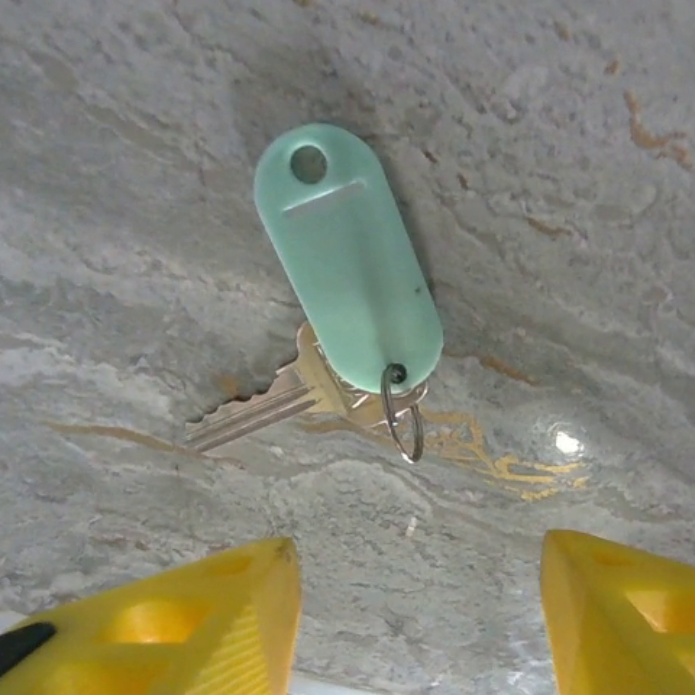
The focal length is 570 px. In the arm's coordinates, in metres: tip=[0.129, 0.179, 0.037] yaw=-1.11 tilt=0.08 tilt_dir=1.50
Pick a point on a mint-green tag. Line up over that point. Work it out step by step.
Mint-green tag: at (346, 275)
Going straight down, the gripper lands at: (428, 465)
Gap right in the image ≈ -0.014 m
Gap up in the image ≈ 0.042 m
Image right, in the arm's axes = (cos(yaw), sin(yaw)) = (cos(-1.11), sin(-1.11)) = (0.445, -0.896)
Image up, in the arm's axes = (-sin(yaw), cos(yaw)) = (0.896, 0.445)
Move = gap right × image right + gap up × image up = -0.014 × (0.445, -0.896) + 0.042 × (0.896, 0.445) = (0.031, 0.031) m
Goal = tip + move = (0.129, 0.179) + (0.031, 0.031) = (0.160, 0.210) m
Distance to move = √(0.031² + 0.031²) = 0.044 m
Lined up to begin with (within 0.02 m)? 0.044 ≥ 0.02, so no
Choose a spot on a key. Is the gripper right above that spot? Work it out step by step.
Key: at (261, 409)
Going straight down, the gripper lands at: (428, 465)
Gap right in the image ≈ -0.034 m
Gap up in the image ≈ 0.014 m
Image right, in the arm's axes = (cos(yaw), sin(yaw)) = (cos(-1.11), sin(-1.11)) = (0.445, -0.896)
Image up, in the arm's axes = (-sin(yaw), cos(yaw)) = (0.896, 0.445)
Move = gap right × image right + gap up × image up = -0.034 × (0.445, -0.896) + 0.014 × (0.896, 0.445) = (-0.003, 0.037) m
Goal = tip + move = (0.129, 0.179) + (-0.003, 0.037) = (0.126, 0.216) m
Distance to move = √((-0.003)² + 0.037²) = 0.037 m
Lined up (within 0.02 m)? 0.037 ≥ 0.02, so no
